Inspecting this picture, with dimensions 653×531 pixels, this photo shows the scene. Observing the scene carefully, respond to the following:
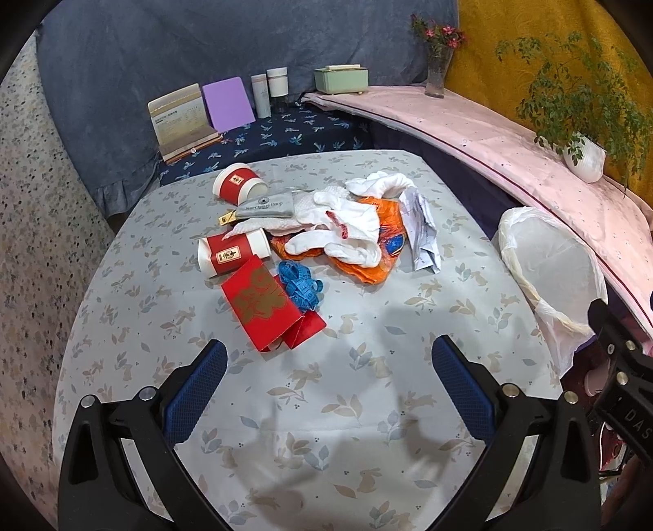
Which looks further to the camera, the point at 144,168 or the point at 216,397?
the point at 144,168

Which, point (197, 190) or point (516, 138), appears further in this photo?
point (516, 138)

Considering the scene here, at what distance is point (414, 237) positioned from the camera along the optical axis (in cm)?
30.0

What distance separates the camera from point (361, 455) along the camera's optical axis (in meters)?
0.162

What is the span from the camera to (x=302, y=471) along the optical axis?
0.507 ft

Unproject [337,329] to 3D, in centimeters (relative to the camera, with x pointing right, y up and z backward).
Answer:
(1.0, -6.4, -24.4)

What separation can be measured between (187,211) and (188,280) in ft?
0.596

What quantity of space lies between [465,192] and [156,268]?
778 mm

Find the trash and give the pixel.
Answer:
[354, 221]

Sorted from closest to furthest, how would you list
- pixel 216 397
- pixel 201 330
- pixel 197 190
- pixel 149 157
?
pixel 216 397
pixel 201 330
pixel 197 190
pixel 149 157

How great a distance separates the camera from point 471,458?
14.3cm

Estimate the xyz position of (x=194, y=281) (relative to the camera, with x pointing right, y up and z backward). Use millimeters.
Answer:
(-173, -20, -294)

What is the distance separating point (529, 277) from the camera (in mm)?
414

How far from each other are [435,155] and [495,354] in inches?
25.53

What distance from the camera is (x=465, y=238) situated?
1.027 feet

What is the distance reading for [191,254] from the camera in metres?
0.328

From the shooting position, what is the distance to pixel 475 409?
0.066m

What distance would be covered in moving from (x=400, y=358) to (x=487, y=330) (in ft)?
0.351
